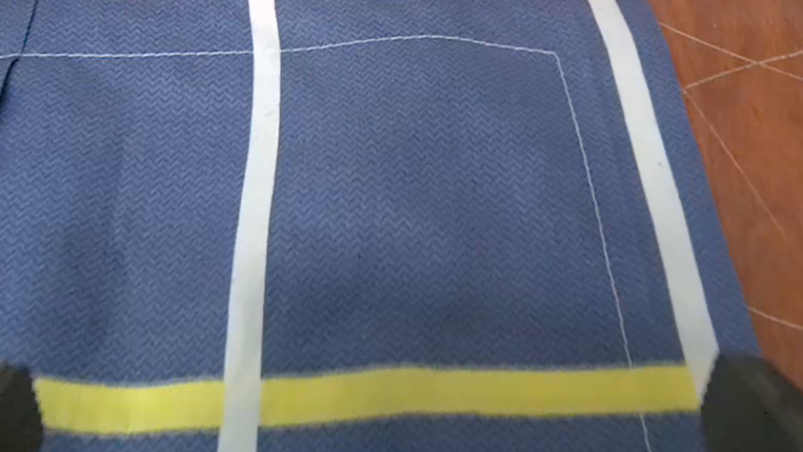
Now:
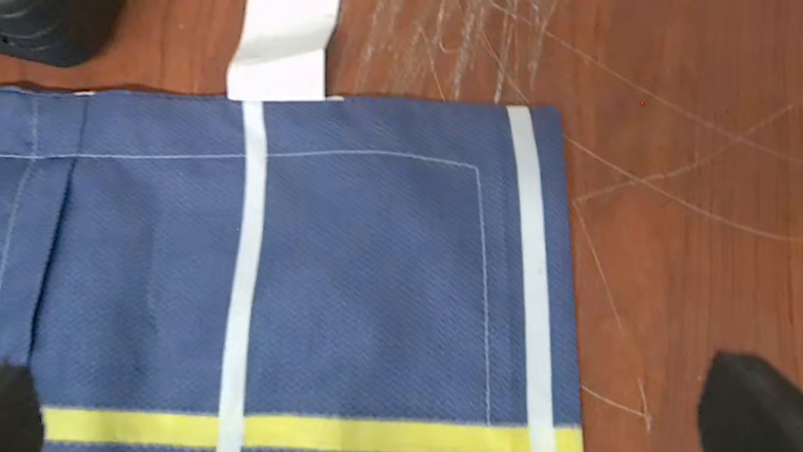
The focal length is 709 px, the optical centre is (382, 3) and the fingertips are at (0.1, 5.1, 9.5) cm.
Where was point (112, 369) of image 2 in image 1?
[54, 318]
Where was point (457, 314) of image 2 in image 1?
[559, 222]
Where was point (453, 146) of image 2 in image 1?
[522, 32]
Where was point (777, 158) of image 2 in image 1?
out of view
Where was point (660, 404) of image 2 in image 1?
out of view
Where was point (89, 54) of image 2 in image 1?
out of view
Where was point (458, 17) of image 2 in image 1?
out of view
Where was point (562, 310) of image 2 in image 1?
[700, 211]
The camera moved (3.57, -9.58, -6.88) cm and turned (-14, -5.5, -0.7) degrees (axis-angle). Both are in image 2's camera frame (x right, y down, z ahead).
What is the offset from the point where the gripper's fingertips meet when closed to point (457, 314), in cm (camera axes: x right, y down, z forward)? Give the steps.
Match in image 1: (559, 222)
Lens distortion: small
Corrected for the turn = (559, 222) rotated by (14, 5.5, 0.7) degrees = (622, 48)
Disparity in y = 48 − 314 = -266 px
Pixels from centre = 48 − 3 = 45 px
Depth = (focal length × move down − pixels from centre × move ahead) / disparity = (709 × (-9.58) − 45 × (-6.88)) / (-266) = (-6792.22 − (-309.6)) / (-266) = -6482.62 / (-266) = 24.4 cm
Right of the camera ≈ 2.6 cm
Down from the camera ≈ 10.0 cm
Offset = (right, down, depth) − fingertips = (2.6, 10.0, 24.4) − (0.1, 5.1, 9.5) = (2.5, 4.9, 14.9) cm
Between the fingers? no
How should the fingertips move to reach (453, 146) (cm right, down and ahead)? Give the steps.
Match in image 1: (522, 32)
Lens distortion: small
Corrected for the turn = (522, 32) rotated by (14, 5.5, 0.7) degrees = (599, -143)
Disparity in y = -143 − 146 = -289 px
Pixels from centre = -143 − 3 = -146 px
Depth = (focal length × move down − pixels from centre × move ahead) / disparity = (709 × (-9.58) − (-146) × (-6.88)) / (-289) = (-6792.22 − 1004.48) / (-289) = -7796.7 / (-289) = 27.0 cm
Right of the camera ≈ 2.7 cm
Down from the camera ≈ 5.1 cm
Offset = (right, down, depth) − fingertips = (2.7, 5.1, 27.0) − (0.1, 5.1, 9.5) = (2.6, 0.0, 17.5) cm
Between the fingers? no
